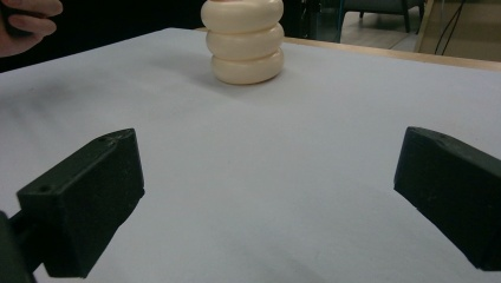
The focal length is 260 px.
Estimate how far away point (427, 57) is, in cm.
41.4
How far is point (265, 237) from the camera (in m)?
0.15
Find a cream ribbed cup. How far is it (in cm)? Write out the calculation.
Location: (241, 40)
Opposite edges: (207, 42), (281, 42)
Span in pixels = 281 − 207 = 74 px
Actual span ≈ 9.4 cm
Depth = focal length × actual span / span in pixels = 260 × 9.4 / 74 = 33.0 cm
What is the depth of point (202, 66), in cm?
41.5
